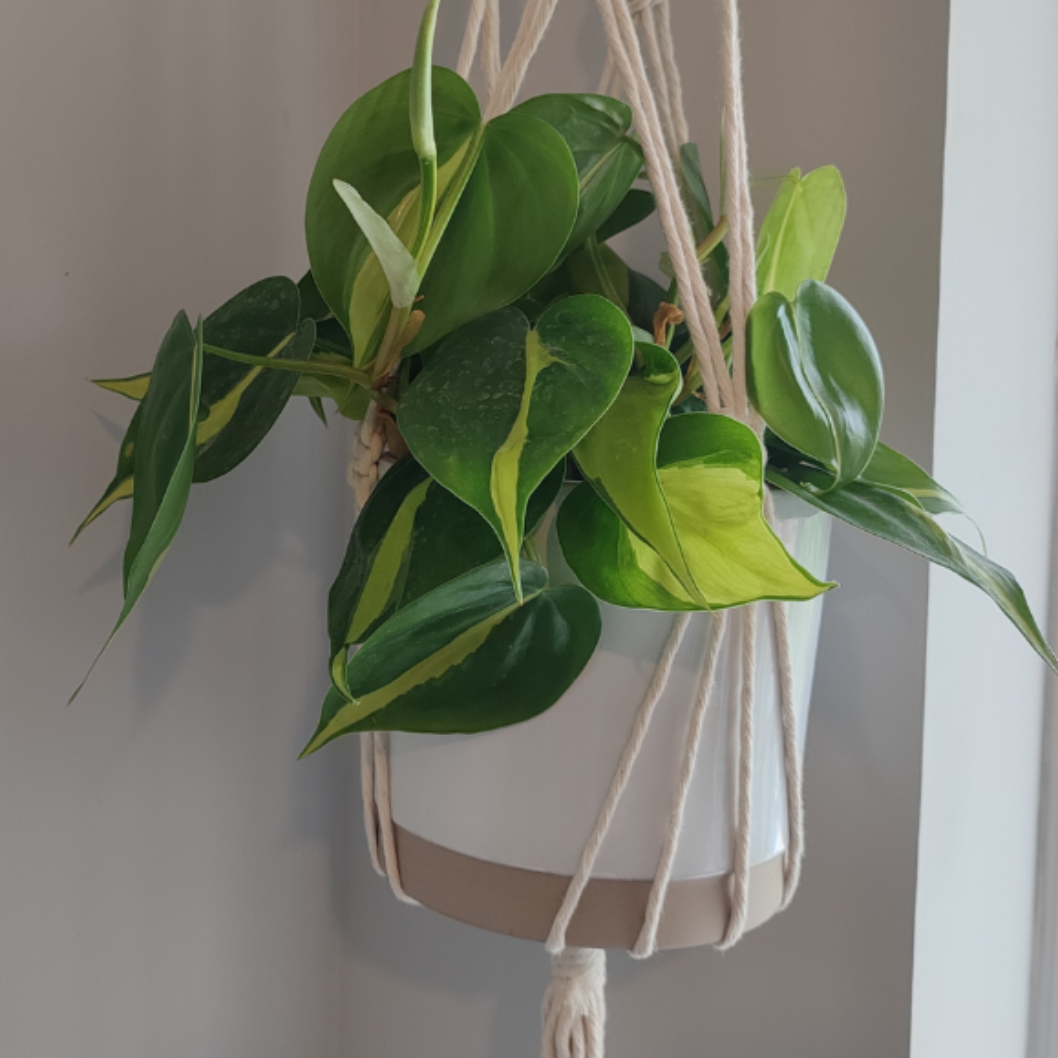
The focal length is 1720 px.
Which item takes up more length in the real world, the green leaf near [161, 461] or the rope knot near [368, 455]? The green leaf
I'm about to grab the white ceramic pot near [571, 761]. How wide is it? 163 millimeters
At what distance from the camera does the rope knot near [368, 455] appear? 616 millimeters
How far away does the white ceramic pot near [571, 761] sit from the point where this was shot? 593 millimeters
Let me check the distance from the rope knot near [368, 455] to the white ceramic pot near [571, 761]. 131 millimeters
